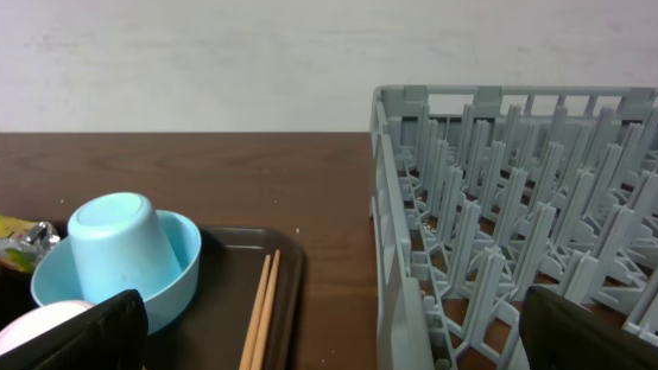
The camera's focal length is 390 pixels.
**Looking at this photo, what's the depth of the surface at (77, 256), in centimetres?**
26.7 cm

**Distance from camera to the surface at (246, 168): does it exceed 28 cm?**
Yep

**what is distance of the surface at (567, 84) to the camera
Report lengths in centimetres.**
57.6 cm

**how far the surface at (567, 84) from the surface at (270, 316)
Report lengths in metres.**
0.550 m

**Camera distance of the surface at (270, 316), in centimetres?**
29.6 cm

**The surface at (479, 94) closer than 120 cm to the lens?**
Yep

